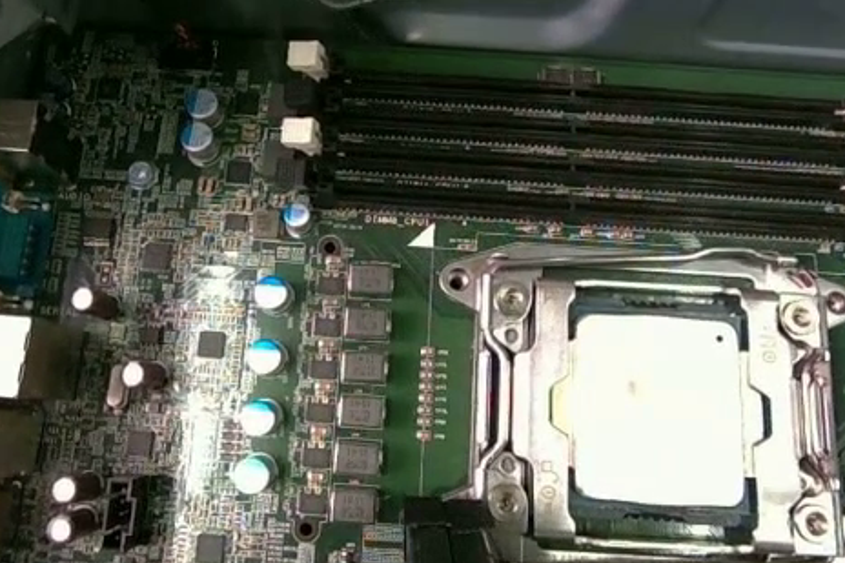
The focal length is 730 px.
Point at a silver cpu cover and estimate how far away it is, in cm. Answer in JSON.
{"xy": [656, 387], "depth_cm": 16.5}
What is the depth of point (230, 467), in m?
0.168
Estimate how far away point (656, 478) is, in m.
0.161
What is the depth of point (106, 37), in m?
0.194
